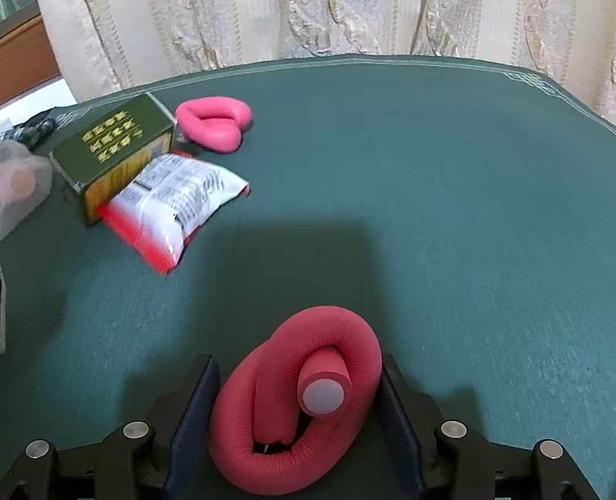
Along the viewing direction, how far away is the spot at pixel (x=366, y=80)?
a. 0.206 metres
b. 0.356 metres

b

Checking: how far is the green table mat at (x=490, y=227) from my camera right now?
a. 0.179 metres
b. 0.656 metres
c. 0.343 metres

a

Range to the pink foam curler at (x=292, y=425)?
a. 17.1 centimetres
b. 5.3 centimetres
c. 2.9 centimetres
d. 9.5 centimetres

d

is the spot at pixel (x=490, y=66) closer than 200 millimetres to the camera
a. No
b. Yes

a

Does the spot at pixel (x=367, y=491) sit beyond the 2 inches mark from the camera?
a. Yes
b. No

a

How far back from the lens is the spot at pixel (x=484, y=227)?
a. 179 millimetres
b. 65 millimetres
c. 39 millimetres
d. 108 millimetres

a

